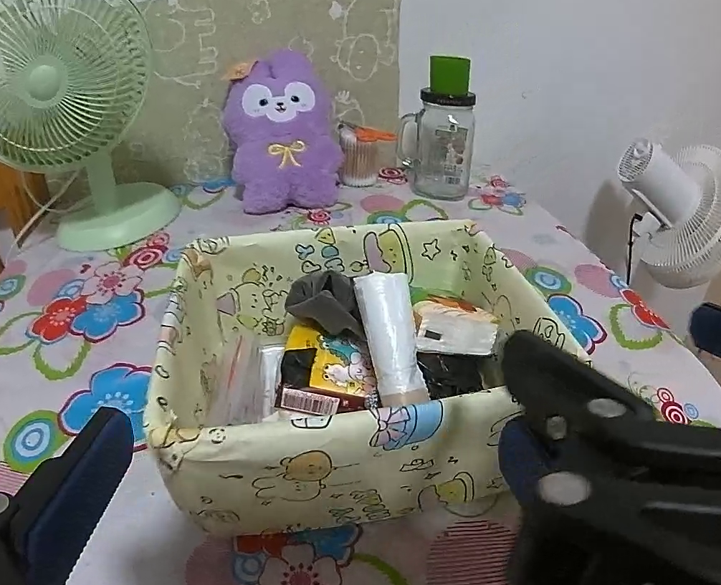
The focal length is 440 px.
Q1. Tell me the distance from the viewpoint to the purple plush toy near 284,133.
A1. 495 mm

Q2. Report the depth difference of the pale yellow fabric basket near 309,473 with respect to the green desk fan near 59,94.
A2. -143 mm

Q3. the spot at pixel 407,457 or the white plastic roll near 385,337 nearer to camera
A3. the spot at pixel 407,457

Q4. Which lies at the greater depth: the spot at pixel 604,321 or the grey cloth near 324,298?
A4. the spot at pixel 604,321

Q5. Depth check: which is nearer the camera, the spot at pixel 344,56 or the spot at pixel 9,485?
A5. the spot at pixel 9,485

